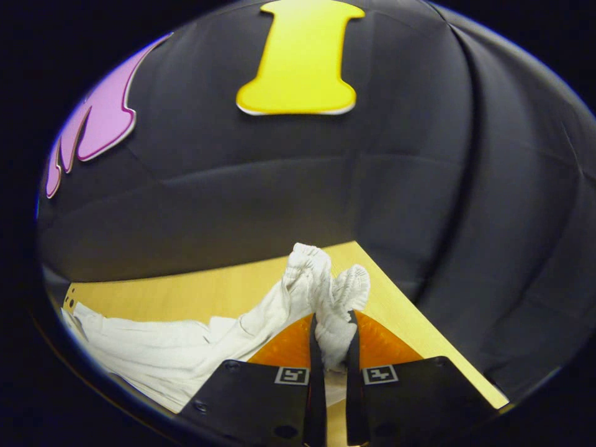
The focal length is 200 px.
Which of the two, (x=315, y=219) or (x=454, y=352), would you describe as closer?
(x=454, y=352)

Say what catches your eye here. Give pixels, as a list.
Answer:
- ruffled elastic waist (331, 292)
- trousers (182, 351)

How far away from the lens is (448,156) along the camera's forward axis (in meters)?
0.31

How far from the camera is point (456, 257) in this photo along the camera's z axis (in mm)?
337

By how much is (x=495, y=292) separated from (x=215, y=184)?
667 millimetres

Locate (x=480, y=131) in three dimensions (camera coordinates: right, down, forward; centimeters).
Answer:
(37.9, -23.7, 24.4)

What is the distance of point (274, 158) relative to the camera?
27.5cm

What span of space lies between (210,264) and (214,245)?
0.06 metres

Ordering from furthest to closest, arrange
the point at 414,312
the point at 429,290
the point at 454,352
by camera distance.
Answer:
the point at 429,290 → the point at 414,312 → the point at 454,352

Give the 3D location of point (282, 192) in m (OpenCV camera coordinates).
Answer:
(-0.026, -0.058, 0.319)

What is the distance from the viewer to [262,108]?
221 mm

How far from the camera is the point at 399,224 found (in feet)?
1.29

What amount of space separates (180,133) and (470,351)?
95.1 cm

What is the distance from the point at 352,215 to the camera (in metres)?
0.38

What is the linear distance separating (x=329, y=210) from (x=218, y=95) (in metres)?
0.29

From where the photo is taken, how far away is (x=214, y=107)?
20.4 cm

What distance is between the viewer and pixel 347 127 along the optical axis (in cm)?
25.7

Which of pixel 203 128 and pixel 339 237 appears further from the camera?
pixel 339 237
